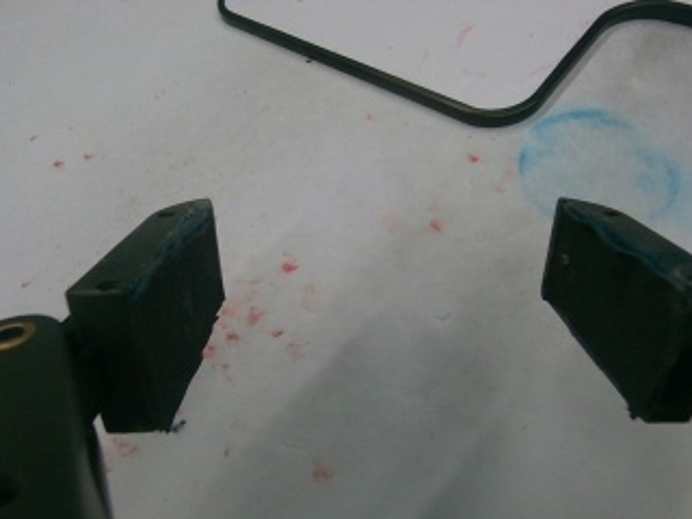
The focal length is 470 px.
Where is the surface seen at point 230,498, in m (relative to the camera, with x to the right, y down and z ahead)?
(-0.030, 0.062, 0.121)

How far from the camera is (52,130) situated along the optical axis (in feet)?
0.780

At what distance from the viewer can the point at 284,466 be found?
0.131m

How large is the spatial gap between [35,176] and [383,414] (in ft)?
0.591

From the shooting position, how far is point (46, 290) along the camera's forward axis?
0.521 feet

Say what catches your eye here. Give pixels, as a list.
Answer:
- faint blue smudged ring (600, 163)

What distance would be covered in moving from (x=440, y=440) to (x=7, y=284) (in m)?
0.151

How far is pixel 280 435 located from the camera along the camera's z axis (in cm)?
13.8

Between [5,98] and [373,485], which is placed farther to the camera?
[5,98]

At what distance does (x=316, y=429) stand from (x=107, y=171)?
6.18 inches

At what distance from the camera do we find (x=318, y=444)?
0.457 ft

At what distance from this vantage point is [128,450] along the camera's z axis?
12.4cm

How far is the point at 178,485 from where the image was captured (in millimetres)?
120

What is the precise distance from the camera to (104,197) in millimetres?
205

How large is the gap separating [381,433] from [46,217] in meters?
0.154

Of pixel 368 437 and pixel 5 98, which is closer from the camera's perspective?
pixel 368 437

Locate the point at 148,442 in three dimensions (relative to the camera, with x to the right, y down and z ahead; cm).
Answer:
(-5.3, 4.9, 12.7)
